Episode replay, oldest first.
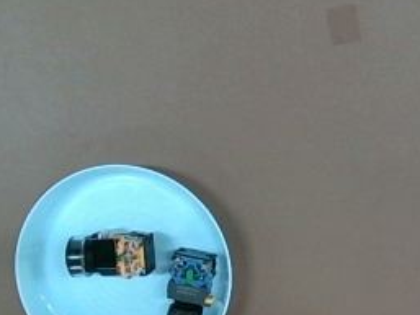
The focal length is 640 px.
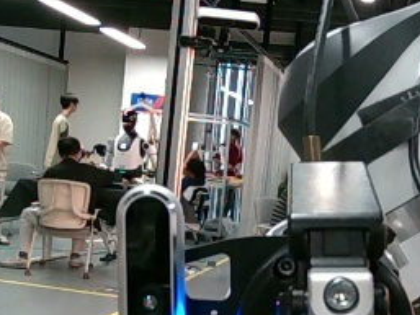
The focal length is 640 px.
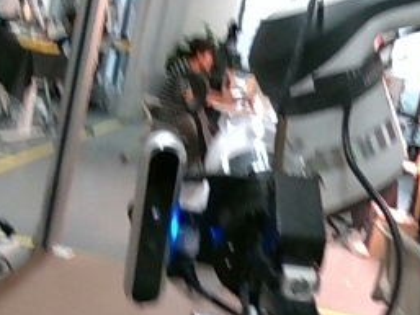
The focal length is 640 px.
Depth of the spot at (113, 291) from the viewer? Seen from the camera, the spot at (113, 291) lies at a depth of 1307 mm.
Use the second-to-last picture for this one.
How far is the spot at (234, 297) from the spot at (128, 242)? The 3D distance between the spot at (234, 297) and the spot at (128, 242) comes to 61 mm.
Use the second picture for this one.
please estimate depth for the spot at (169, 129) Relative to the camera, the spot at (169, 129) sits at a depth of 1339 mm.
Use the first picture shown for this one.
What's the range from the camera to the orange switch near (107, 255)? From the lens, the orange switch near (107, 255) is about 528 mm away.
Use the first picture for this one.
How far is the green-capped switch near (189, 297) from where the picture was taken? Along the camera's viewing axis, the green-capped switch near (189, 297) is 523 mm out.
